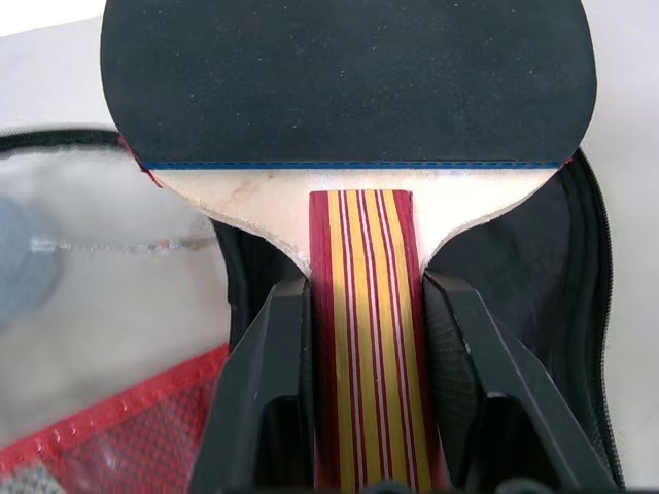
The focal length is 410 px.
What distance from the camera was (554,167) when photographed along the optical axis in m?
0.11

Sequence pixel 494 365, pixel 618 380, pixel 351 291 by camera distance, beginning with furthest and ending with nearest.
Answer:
pixel 618 380
pixel 351 291
pixel 494 365

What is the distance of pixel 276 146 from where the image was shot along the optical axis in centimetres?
10.7

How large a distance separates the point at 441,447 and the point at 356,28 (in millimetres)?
107

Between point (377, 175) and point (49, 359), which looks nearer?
point (377, 175)

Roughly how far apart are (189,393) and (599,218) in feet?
0.73

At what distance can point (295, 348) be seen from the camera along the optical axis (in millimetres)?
65

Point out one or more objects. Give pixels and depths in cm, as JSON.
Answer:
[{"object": "table tennis paddle", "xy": [350, 82], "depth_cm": 11.1}]

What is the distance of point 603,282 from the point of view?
0.20 meters

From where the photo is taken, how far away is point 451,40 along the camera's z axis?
115 millimetres

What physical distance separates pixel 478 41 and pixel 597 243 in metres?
0.14

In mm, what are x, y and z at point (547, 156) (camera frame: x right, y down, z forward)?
(61, -24, 110)

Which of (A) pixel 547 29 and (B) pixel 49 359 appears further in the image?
(B) pixel 49 359

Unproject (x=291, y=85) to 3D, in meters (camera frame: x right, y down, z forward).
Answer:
(-0.009, -0.044, 0.110)

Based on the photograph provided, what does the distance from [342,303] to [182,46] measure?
0.273ft

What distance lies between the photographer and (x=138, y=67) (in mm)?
109

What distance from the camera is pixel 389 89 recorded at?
0.11m

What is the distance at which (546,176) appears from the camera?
0.359 ft
